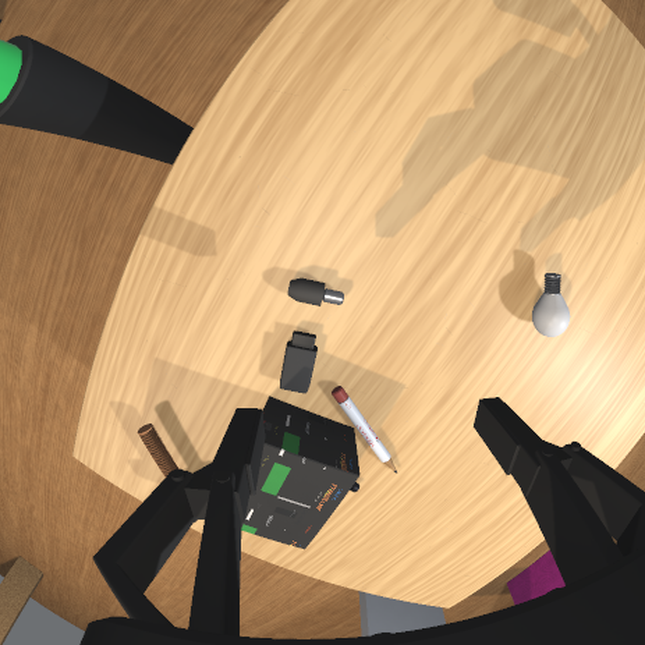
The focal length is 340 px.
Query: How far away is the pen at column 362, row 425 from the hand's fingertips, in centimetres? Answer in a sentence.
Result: The pen at column 362, row 425 sits 12.0 cm from the gripper's fingertips.
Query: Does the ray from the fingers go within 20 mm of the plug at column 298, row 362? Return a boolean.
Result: false
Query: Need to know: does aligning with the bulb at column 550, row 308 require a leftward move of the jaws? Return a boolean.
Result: false
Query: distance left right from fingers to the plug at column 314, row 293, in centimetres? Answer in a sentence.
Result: The left-right offset of the plug at column 314, row 293 with respect to the end effector is 2.6 cm left.
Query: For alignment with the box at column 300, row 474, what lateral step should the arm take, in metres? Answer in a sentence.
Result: Centering the tool tip on the box at column 300, row 474 calls for a sideways translation of 0.035 m left.
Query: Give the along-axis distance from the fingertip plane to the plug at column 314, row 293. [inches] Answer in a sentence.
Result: The along-axis distance from the fingertips to the plug at column 314, row 293 works out to 3.6 in.
